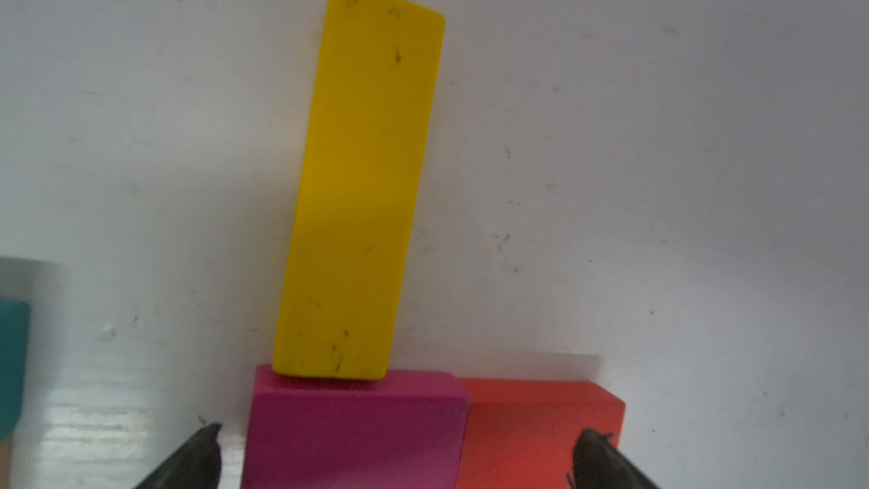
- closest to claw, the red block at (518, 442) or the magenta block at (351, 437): The magenta block
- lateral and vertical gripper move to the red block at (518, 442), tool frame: 37 mm right, then 22 mm down
